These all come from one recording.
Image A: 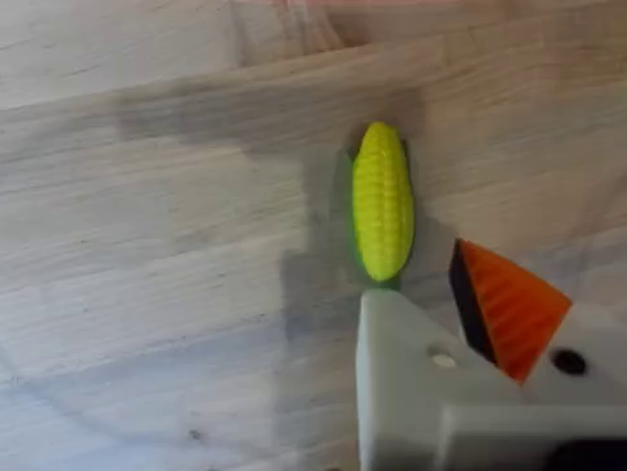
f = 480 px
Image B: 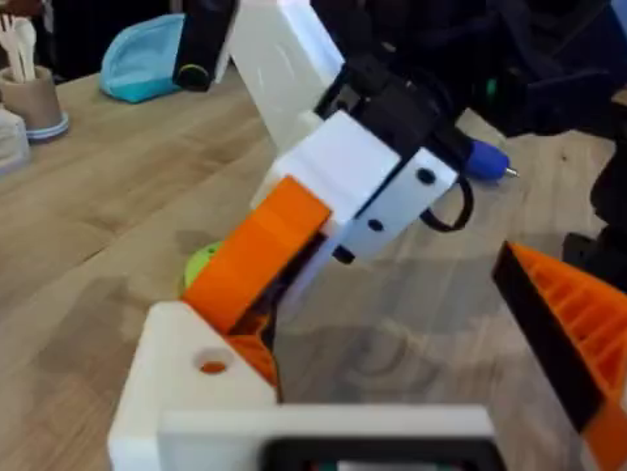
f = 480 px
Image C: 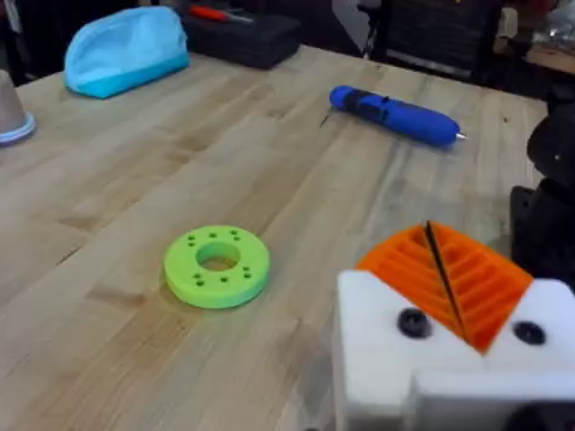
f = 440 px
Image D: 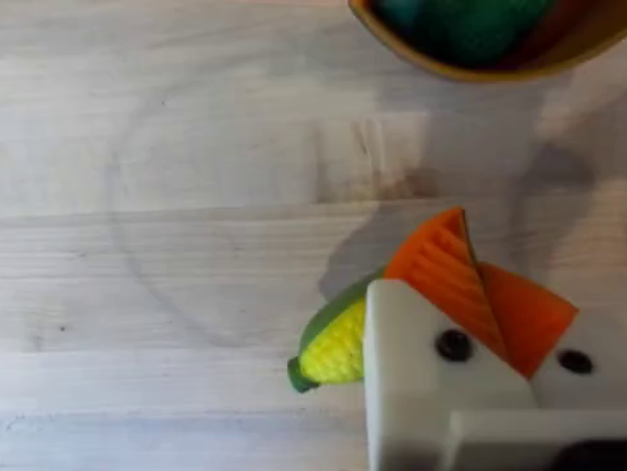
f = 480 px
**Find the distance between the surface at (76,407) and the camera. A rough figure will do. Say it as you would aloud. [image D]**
three hundred forty-two millimetres

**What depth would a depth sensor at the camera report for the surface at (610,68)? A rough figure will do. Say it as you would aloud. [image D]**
two hundred forty-six millimetres

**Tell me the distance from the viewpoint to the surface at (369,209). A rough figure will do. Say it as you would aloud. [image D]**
two hundred eighty-three millimetres

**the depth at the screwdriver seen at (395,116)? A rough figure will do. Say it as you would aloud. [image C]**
six hundred twenty-six millimetres

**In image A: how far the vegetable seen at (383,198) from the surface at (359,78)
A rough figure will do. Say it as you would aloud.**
seventy-one millimetres

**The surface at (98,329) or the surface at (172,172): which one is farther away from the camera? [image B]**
the surface at (172,172)

